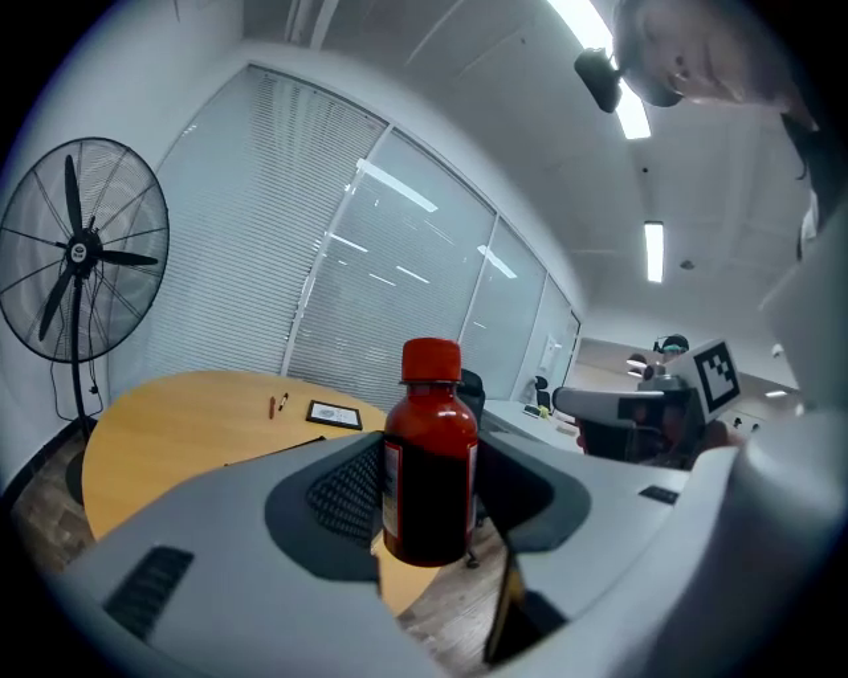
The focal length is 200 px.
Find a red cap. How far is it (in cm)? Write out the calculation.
Position in the image: (431, 359)
Edge pixels: (403, 359), (460, 359)
Size in the image = 460 - 403 = 57 px
True size: about 2.5 cm
Depth = focal length * true size / size in the image = 200 * 2.5 / 57 = 8.8 cm
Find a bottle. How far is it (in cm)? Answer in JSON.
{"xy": [431, 429], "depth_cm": 7.4}
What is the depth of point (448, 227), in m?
1.27
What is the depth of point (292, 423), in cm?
54.0
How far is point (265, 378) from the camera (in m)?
0.74
